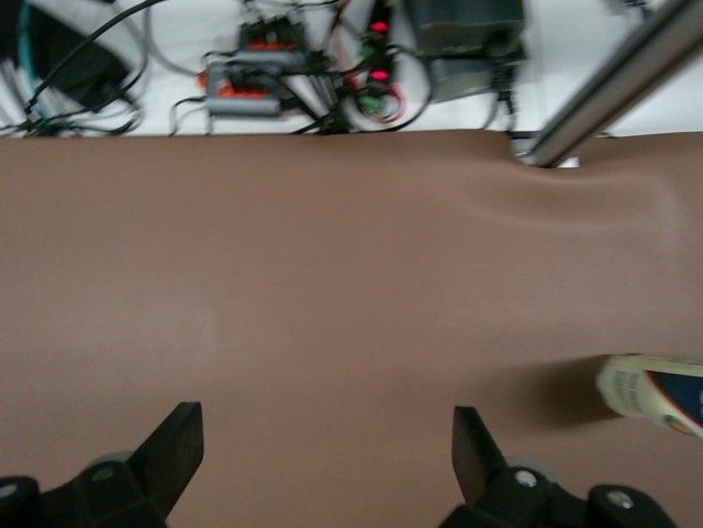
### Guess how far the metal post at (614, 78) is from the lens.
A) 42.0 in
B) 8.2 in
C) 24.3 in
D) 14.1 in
D)

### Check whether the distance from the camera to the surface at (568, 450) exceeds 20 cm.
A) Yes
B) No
A)

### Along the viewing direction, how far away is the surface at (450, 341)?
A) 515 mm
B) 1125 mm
A)

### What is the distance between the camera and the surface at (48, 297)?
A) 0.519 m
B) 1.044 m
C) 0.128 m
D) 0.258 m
A)

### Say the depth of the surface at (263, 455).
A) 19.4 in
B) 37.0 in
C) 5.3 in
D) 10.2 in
A)

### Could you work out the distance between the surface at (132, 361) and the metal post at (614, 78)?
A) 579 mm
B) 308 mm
A)

